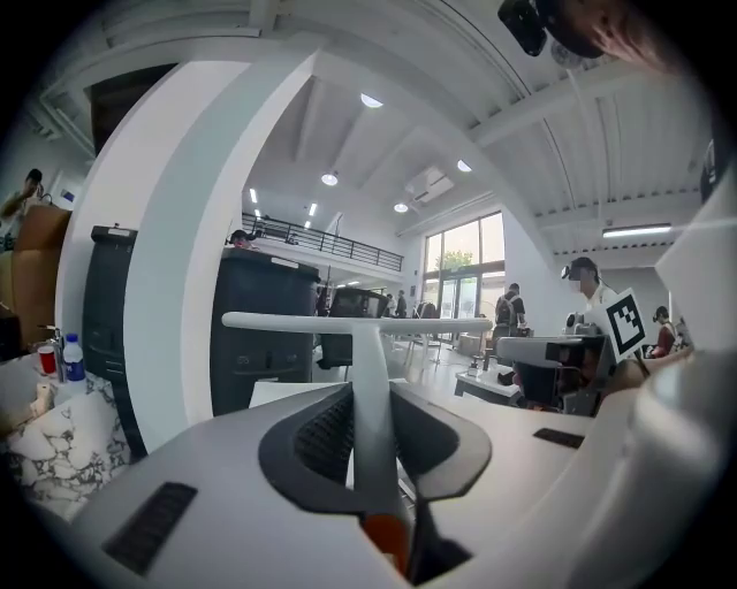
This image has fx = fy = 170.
In this image, the depth of pixel <323, 139> is roughly 4.0 meters.
In this image, the depth of pixel <251, 200> is roughly 5.1 meters.
In this image, the depth of pixel <393, 232> is roughly 7.0 meters.
In this image, the depth of pixel <439, 255> is roughly 6.0 meters.
In this image, the depth of pixel <281, 180> is roughly 4.9 meters.
